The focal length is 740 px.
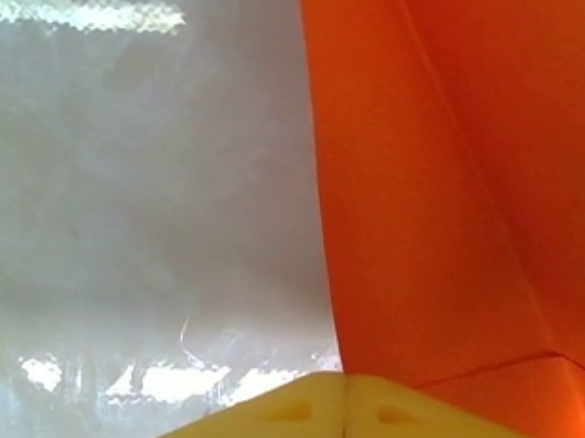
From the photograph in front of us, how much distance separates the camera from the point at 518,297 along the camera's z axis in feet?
0.39

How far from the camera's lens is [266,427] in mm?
79

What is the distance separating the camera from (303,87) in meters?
0.12

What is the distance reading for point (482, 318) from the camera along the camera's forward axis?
11.7 centimetres

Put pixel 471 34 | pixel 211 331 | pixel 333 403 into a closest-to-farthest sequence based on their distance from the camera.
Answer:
pixel 333 403
pixel 471 34
pixel 211 331

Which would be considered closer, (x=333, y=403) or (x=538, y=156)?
(x=333, y=403)

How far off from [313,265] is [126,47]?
0.154 ft

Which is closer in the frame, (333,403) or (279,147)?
(333,403)

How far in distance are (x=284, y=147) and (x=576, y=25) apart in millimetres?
50

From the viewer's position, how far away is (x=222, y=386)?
13.3 centimetres

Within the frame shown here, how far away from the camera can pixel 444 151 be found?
0.11 m

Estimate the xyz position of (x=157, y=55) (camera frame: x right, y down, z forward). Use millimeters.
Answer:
(-21, -26, 117)

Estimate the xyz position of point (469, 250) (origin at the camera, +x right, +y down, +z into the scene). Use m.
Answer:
(0.028, 0.005, 0.116)

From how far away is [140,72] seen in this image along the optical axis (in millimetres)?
117

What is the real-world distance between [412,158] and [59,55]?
0.06 metres

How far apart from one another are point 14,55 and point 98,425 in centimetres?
6.4

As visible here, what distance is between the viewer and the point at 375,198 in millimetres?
115

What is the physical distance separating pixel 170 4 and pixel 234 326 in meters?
0.06

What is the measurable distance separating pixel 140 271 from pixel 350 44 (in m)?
0.05

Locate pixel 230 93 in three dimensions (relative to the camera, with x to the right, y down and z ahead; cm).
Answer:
(-1.0, -2.0, 11.9)

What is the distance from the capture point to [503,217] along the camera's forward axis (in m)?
0.12

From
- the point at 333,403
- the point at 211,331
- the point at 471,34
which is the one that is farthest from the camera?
the point at 211,331

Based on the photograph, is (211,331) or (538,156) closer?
(538,156)
